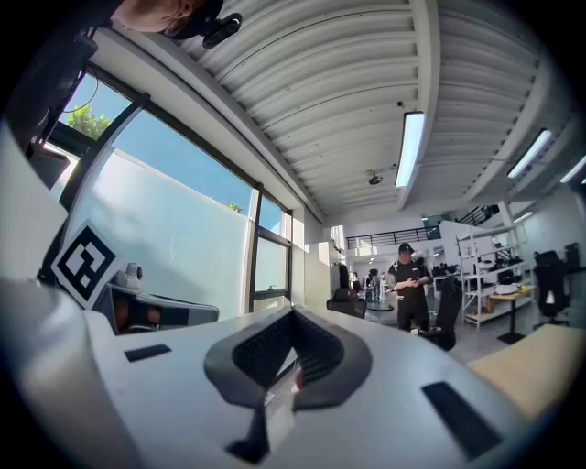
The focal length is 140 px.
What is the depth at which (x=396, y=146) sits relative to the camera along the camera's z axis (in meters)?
1.346

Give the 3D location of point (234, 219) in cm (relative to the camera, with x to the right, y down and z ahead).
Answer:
(-67.7, -19.5, 148.2)

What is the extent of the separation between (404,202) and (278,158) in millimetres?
2430

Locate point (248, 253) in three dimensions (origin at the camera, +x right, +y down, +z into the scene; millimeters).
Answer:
(-531, 192, 1537)

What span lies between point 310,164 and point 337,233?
4.293 m

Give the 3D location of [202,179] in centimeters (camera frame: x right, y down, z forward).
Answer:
(-89.8, -55.4, 115.0)

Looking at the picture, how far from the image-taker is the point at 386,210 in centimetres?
269.9

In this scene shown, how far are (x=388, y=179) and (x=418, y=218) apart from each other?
4.836 m

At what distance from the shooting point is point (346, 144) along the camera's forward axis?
57.29 inches

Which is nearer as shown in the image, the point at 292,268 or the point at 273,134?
the point at 273,134

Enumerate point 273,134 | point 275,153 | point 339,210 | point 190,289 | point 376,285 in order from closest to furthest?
point 190,289 < point 273,134 < point 275,153 < point 339,210 < point 376,285

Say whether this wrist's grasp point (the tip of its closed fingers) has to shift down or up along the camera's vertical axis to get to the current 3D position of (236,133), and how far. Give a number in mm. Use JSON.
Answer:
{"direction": "up", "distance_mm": 1088}

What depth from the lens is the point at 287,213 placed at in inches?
99.00

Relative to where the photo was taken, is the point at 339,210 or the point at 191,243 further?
the point at 339,210

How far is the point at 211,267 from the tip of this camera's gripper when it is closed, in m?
1.341

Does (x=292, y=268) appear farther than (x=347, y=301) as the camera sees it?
Yes

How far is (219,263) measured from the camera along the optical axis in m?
1.254

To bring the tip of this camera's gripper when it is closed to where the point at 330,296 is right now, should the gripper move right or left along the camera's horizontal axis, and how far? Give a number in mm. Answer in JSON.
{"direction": "right", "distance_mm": 528}

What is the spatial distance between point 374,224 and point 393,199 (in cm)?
354.4

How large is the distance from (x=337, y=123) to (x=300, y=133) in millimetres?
420

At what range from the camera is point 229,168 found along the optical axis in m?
1.397

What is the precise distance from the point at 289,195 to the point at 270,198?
30.3cm

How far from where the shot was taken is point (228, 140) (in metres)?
1.147

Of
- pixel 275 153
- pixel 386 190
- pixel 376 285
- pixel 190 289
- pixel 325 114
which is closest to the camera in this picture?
pixel 190 289

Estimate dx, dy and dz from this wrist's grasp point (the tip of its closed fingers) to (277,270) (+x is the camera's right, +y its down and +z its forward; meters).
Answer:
(-0.249, 0.466, 1.950)

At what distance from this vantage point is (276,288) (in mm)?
1953

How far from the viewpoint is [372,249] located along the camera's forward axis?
5562 millimetres
